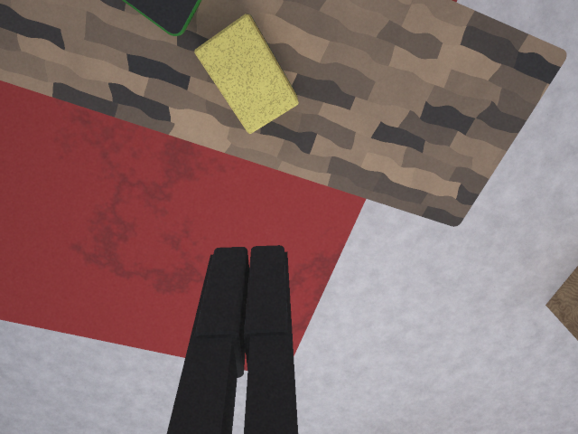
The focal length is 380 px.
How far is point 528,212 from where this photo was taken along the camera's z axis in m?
1.349

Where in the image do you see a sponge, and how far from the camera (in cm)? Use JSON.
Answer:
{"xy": [247, 73], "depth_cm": 33.8}

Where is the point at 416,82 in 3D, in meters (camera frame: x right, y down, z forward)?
(0.128, -0.134, 0.377)

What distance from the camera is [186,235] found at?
0.457m

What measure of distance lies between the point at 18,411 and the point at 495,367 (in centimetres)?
226.5

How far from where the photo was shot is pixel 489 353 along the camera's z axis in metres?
1.680

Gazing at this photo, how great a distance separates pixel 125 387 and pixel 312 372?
87.0 centimetres

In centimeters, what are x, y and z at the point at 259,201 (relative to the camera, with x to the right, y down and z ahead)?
(-3.4, -1.8, 43.7)

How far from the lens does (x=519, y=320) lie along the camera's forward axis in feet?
5.221

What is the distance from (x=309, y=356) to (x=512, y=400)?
3.439ft

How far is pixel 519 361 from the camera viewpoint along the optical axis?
1.707 meters

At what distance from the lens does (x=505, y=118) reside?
0.395 metres

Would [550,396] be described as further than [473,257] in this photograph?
Yes

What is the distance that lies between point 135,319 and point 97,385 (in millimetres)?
1535

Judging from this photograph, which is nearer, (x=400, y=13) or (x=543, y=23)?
(x=400, y=13)

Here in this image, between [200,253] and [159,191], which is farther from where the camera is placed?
[200,253]

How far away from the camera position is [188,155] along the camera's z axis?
410 mm

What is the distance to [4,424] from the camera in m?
1.866
